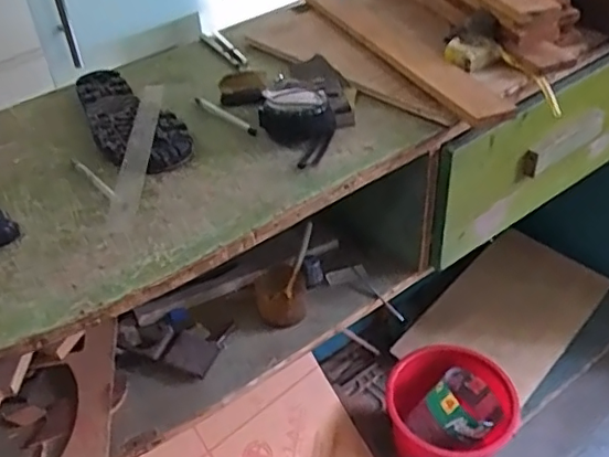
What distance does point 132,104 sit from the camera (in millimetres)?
803

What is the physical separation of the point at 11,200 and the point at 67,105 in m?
0.244

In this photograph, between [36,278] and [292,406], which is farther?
[292,406]

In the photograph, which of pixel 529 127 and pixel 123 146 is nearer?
pixel 123 146

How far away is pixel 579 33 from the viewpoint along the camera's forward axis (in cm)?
86.0

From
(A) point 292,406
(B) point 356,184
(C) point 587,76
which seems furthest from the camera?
(A) point 292,406

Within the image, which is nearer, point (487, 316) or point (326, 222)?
point (326, 222)

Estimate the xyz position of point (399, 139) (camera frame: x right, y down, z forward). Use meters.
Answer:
(0.109, -0.102, 0.726)

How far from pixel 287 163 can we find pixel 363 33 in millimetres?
337

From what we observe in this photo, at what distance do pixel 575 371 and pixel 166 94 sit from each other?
135.5 centimetres

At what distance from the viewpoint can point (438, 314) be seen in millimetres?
1748

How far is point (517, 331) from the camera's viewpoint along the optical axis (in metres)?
1.744

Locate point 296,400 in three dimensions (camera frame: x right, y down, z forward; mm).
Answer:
(-18, 367, 1330)

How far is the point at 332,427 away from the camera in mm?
1363

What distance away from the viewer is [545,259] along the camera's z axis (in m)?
1.868

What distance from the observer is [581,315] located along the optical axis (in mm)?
1786

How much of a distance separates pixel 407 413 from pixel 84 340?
88.2 centimetres

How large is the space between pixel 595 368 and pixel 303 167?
4.407 ft

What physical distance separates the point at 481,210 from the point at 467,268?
1.013 metres

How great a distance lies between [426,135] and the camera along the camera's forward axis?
0.735 metres

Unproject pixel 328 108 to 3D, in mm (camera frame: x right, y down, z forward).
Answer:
(27, -141, 738)

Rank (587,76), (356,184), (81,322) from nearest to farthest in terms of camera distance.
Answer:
1. (81,322)
2. (356,184)
3. (587,76)

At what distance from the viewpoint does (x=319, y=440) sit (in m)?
1.348
